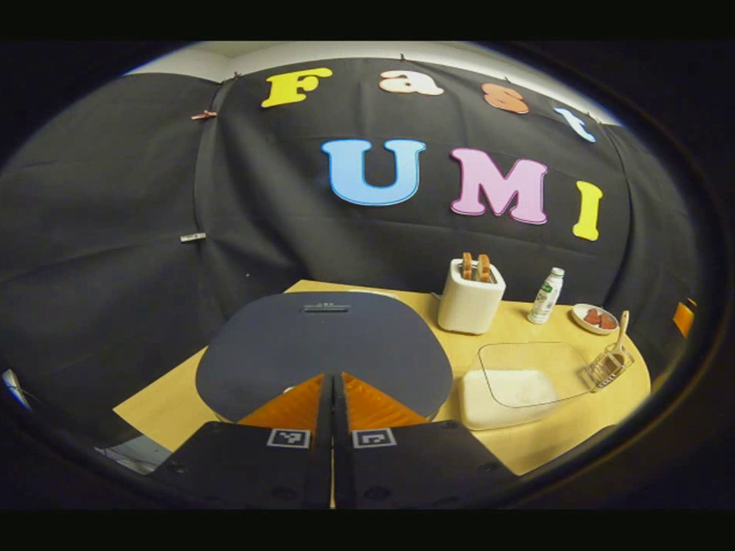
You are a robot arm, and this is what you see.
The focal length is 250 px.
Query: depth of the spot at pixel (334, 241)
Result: ~81.5 cm
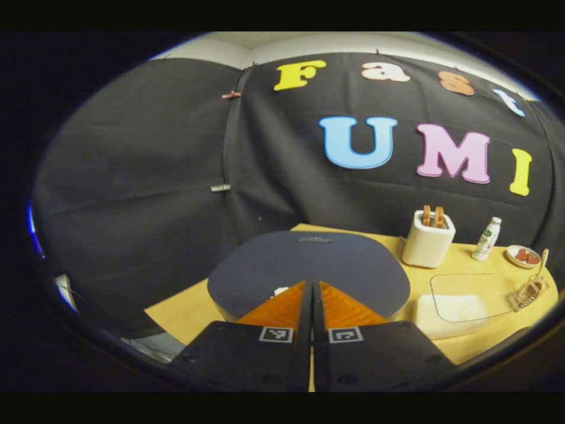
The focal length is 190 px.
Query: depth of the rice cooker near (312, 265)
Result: ~19.7 cm
